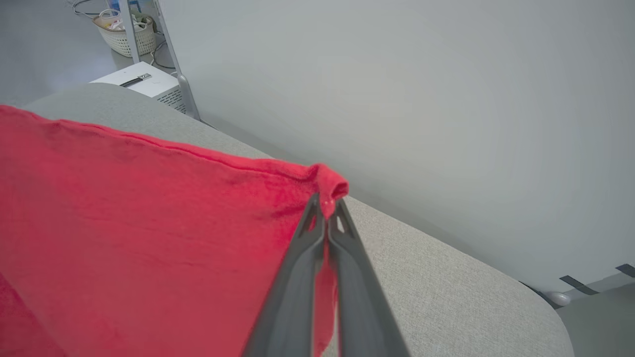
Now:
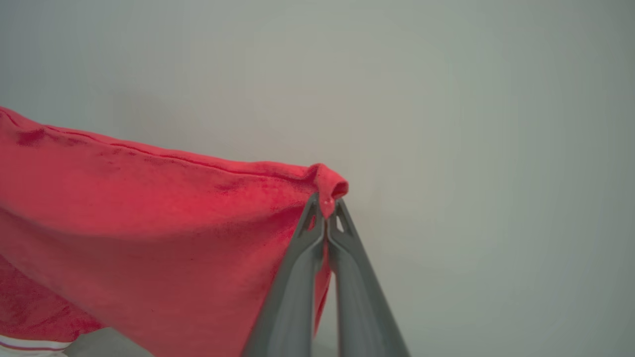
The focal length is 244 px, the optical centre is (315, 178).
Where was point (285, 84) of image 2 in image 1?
out of view
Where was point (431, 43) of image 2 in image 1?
out of view
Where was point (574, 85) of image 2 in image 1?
out of view
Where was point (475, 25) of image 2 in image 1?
out of view
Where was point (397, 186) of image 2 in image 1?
[509, 50]
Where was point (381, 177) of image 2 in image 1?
[498, 40]
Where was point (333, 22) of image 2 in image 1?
out of view
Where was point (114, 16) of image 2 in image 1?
out of view
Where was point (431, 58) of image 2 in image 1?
out of view
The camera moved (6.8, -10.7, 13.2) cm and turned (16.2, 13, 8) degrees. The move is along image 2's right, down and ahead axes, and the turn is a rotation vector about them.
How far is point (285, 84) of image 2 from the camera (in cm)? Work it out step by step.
Same point in image 1: out of view, so can't triangulate
Depth by eye ≈ 27.1 cm
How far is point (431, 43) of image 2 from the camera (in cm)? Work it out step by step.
Same point in image 1: out of view, so can't triangulate
Depth by eye ≈ 26.8 cm
